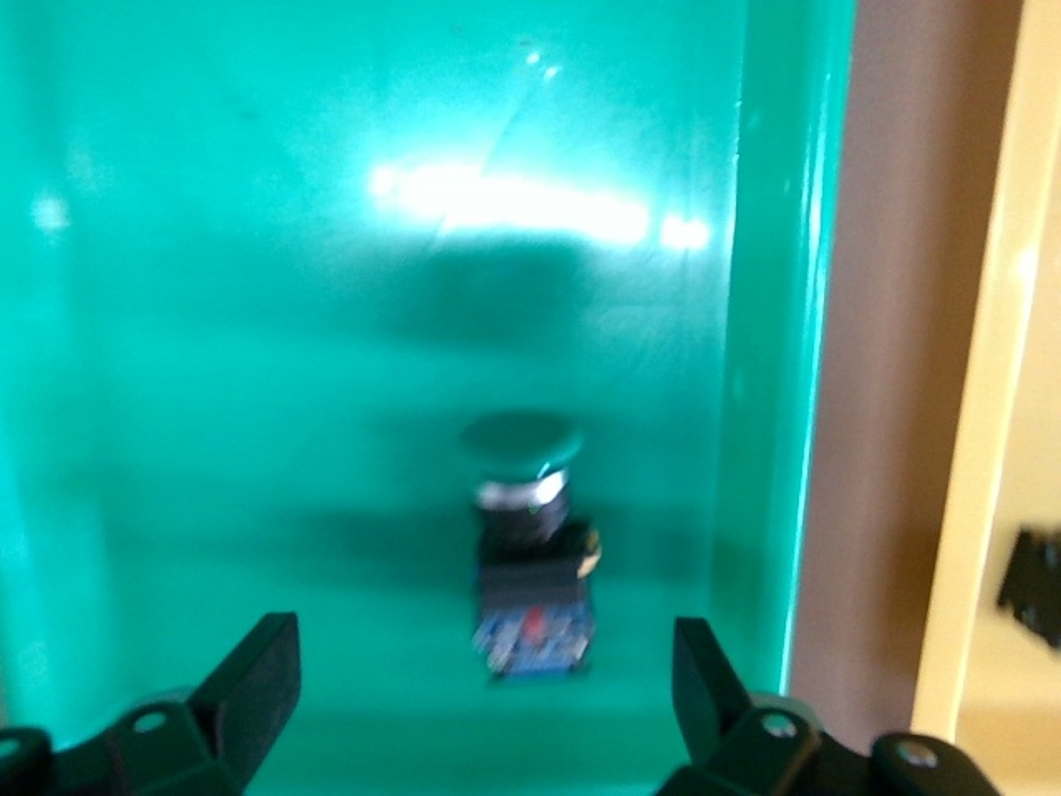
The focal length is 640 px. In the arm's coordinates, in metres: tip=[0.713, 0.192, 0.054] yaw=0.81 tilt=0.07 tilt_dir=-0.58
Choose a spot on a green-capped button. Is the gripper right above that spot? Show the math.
Green-capped button: at (514, 446)
Going straight down, the gripper lands at: (496, 579)
Gap right in the image ≈ 0.006 m
Gap up in the image ≈ 0.035 m
Image right, in the arm's axes = (cos(yaw), sin(yaw)) = (cos(0.81), sin(0.81)) = (0.689, 0.724)
Image up, in the arm's axes = (-sin(yaw), cos(yaw)) = (-0.724, 0.689)
Move = gap right × image right + gap up × image up = 0.006 × (0.689, 0.724) + 0.035 × (-0.724, 0.689) = (-0.021, 0.028) m
New position = tip + move = (0.713, 0.192) + (-0.021, 0.028) = (0.692, 0.220) m
Distance to move = √((-0.021)² + 0.028²) = 0.035 m
Lined up (within 0.02 m)? 0.035 ≥ 0.02, so no
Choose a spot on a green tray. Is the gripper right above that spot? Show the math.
Green tray: at (310, 236)
Going straight down, the gripper lands at: (496, 579)
Gap right in the image ≈ -0.055 m
Gap up in the image ≈ 0.103 m
Image right, in the arm's axes = (cos(yaw), sin(yaw)) = (cos(0.81), sin(0.81)) = (0.689, 0.724)
Image up, in the arm's axes = (-sin(yaw), cos(yaw)) = (-0.724, 0.689)
Move = gap right × image right + gap up × image up = -0.055 × (0.689, 0.724) + 0.103 × (-0.724, 0.689) = (-0.112, 0.031) m
New position = tip + move = (0.713, 0.192) + (-0.112, 0.031) = (0.601, 0.223) m
Distance to move = √((-0.112)² + 0.031²) = 0.116 m
Lined up (within 0.02 m)? 0.116 ≥ 0.02, so no
